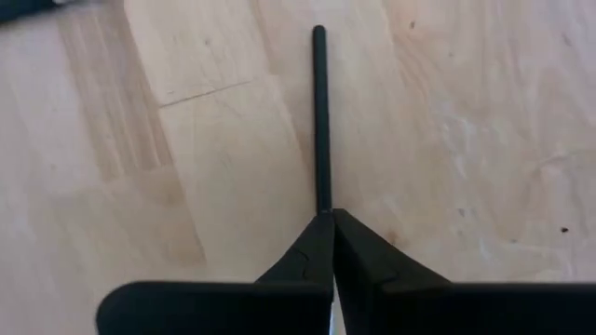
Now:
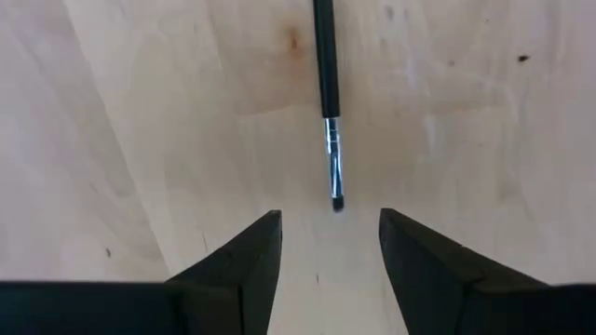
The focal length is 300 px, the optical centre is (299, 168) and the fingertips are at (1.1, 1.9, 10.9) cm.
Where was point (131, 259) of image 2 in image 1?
out of view
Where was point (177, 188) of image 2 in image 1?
out of view
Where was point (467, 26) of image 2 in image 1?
[520, 213]
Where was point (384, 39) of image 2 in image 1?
[460, 231]
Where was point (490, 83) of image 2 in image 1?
[545, 250]
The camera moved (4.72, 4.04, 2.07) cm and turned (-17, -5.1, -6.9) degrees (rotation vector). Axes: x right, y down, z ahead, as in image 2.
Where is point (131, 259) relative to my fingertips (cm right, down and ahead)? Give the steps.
Same point in image 1: out of view, so can't triangulate
Estimated depth ≈ 12.9 cm
Right of the camera = (x − centre x) × depth ÷ focal length = (131 − 299) × 12.9 ÷ 300 = -7.2 cm
Down from the camera = (y − centre y) × depth ÷ focal length = (259 − 168) × 12.9 ÷ 300 = 3.9 cm
From the fingertips = (right, down, depth) − fingertips = (-7.2, 3.9, 12.9) − (1.1, 1.9, 10.9) = (-8.3, 2.0, 2.0) cm
If I closed now, would that point be between the fingertips? no
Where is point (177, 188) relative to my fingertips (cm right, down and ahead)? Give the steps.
Same point in image 1: out of view, so can't triangulate
Estimated depth ≈ 11.7 cm
Right of the camera = (x − centre x) × depth ÷ focal length = (177 − 299) × 11.7 ÷ 300 = -4.8 cm
Down from the camera = (y − centre y) × depth ÷ focal length = (188 − 168) × 11.7 ÷ 300 = 0.8 cm
From the fingertips = (right, down, depth) − fingertips = (-4.8, 0.8, 11.7) − (1.1, 1.9, 10.9) = (-5.9, -1.1, 0.8) cm
If I closed now, would that point be between the fingertips? no
